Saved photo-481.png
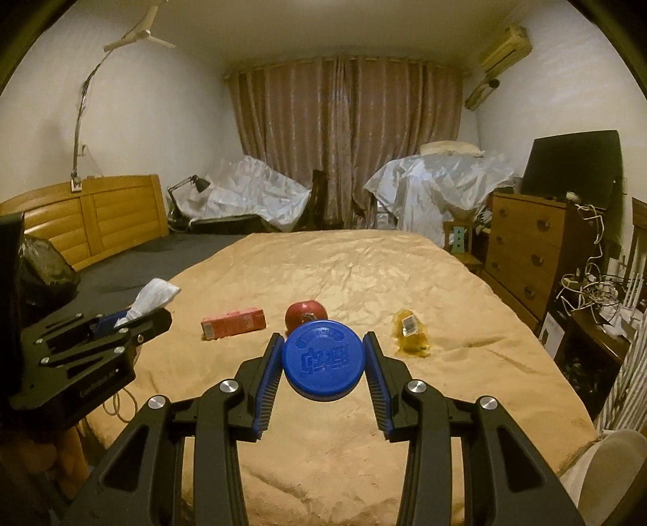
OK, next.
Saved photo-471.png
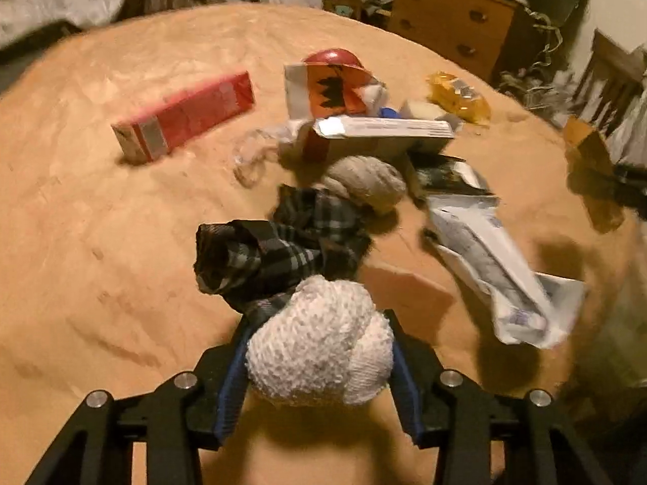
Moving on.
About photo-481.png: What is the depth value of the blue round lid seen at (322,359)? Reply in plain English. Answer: Relative to the camera, the blue round lid seen at (322,359) sits at a depth of 10.3 centimetres.
